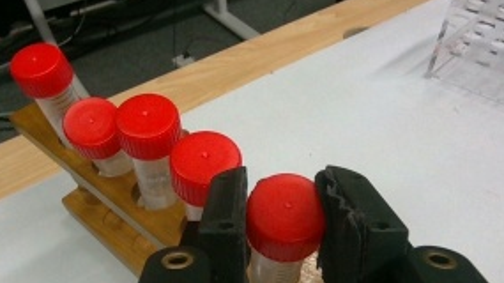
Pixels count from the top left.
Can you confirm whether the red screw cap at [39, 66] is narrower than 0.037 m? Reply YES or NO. YES
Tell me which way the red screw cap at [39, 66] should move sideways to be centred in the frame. right
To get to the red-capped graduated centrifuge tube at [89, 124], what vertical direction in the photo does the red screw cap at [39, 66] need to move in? down
